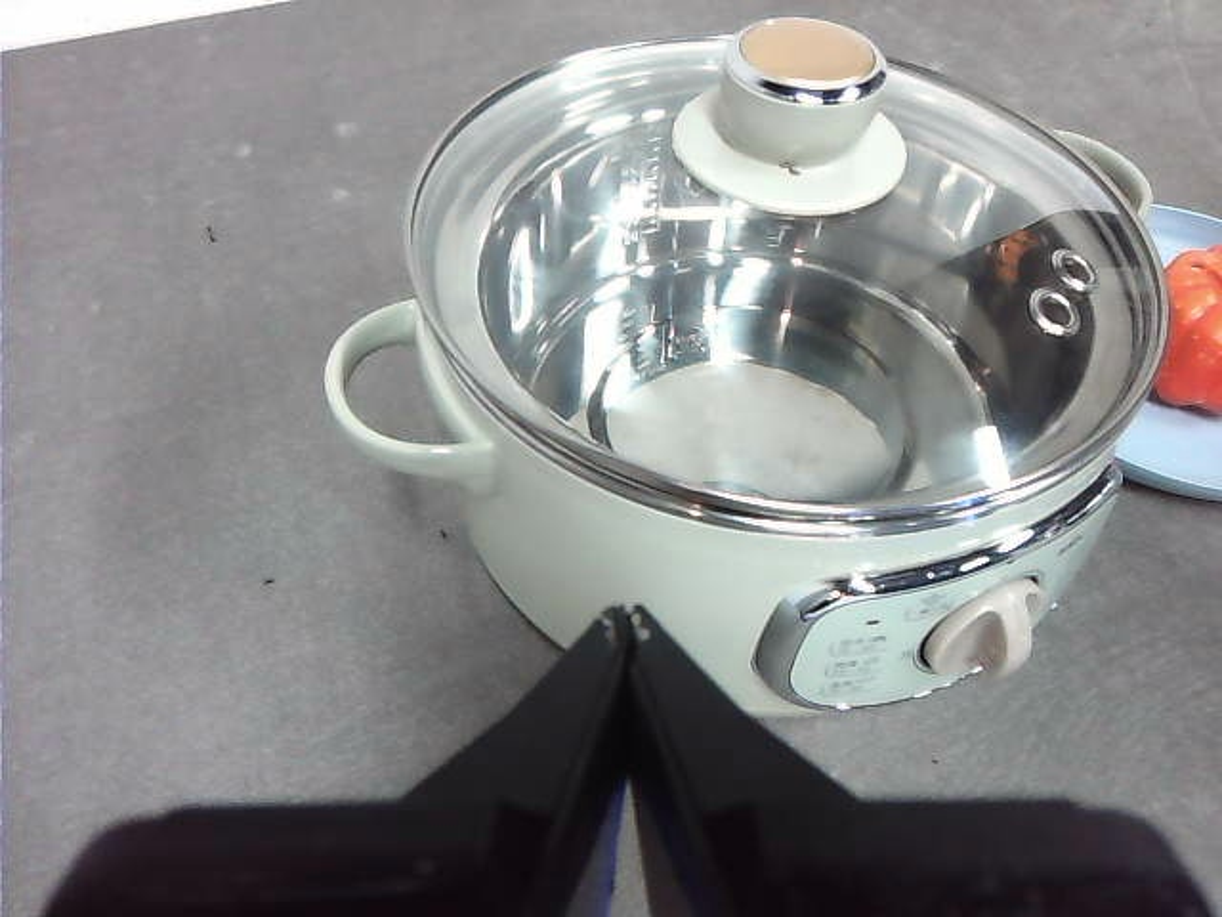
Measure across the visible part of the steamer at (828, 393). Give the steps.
Real size ≈ 23.3 cm
Opposite edges: (410, 203), (1105, 519)
Size in pixels = √((1105 − 410)² + (519 − 203)²) = 763 px
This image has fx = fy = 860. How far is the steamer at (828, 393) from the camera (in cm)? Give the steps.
Depth = focal length × real size ÷ size in pixels = 860 × 23.3 ÷ 763 = 26.3 cm
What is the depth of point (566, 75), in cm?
33.3
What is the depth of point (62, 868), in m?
0.297
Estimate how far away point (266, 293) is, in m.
0.470
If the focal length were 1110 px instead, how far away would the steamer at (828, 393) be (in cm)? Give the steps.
Depth = focal length × real size ÷ size in pixels = 1110 × 23.3 ÷ 763 = 33.9 cm
